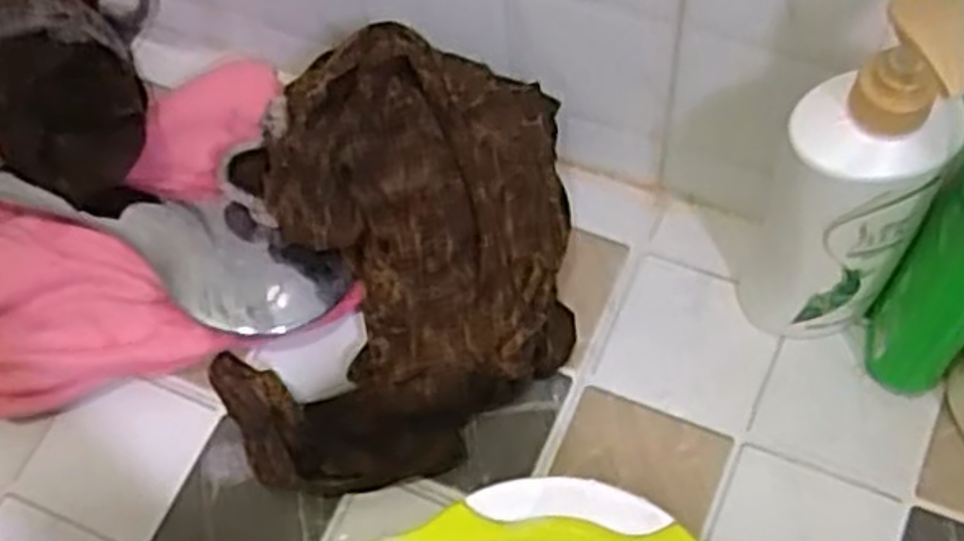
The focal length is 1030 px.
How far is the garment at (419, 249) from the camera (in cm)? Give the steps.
Edge pixels: (387, 22), (387, 488)
True size ~ 27.4 cm
Apparent size = 488 - 22 = 466 px
Depth = focal length * true size / apparent size = 1030 * 27.4 / 466 = 60.6 cm
